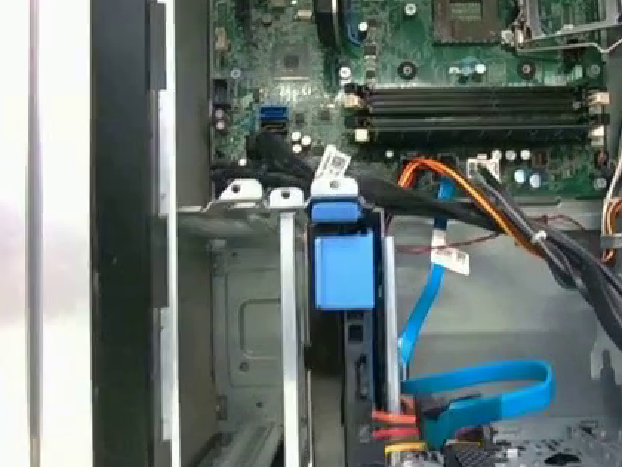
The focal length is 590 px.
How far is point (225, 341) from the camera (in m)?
0.363
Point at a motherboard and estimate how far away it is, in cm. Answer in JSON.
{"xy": [399, 21], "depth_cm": 36.6}
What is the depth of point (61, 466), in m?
0.357
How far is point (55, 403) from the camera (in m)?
0.359
